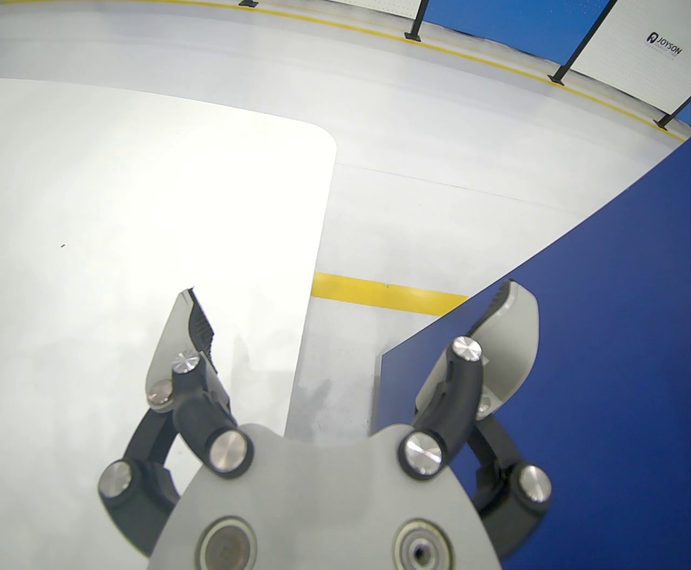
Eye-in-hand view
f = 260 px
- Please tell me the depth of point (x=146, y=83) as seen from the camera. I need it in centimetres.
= 141.2
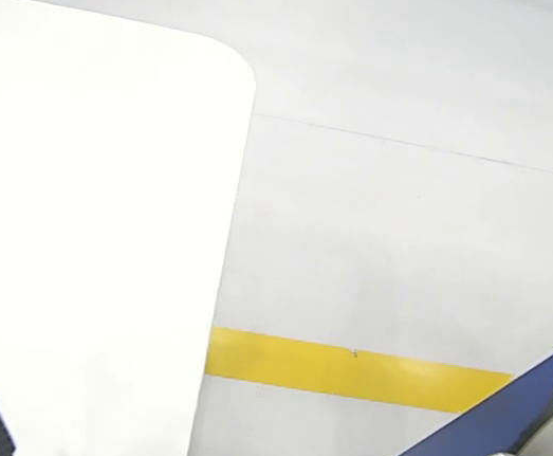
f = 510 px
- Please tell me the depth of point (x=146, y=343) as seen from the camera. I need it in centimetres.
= 23.1
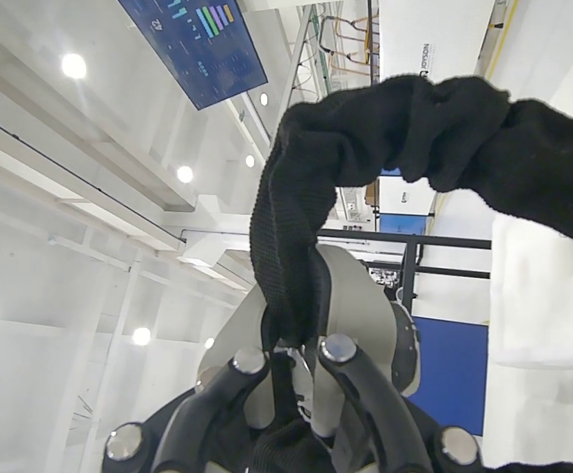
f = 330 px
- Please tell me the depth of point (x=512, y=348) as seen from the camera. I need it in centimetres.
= 35.8
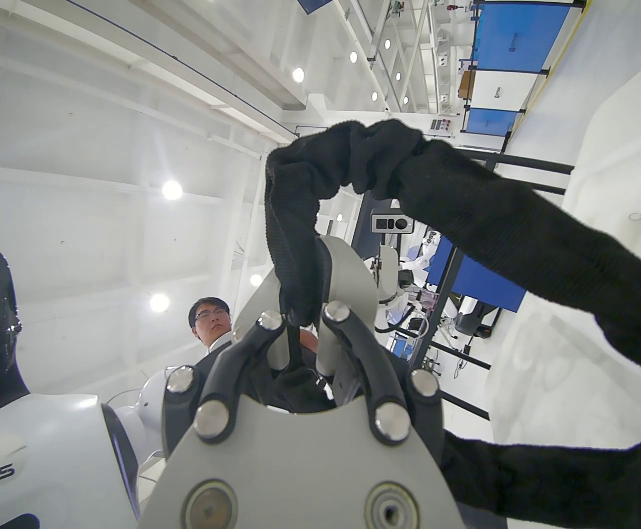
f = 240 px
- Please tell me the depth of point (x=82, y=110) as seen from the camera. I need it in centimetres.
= 254.6
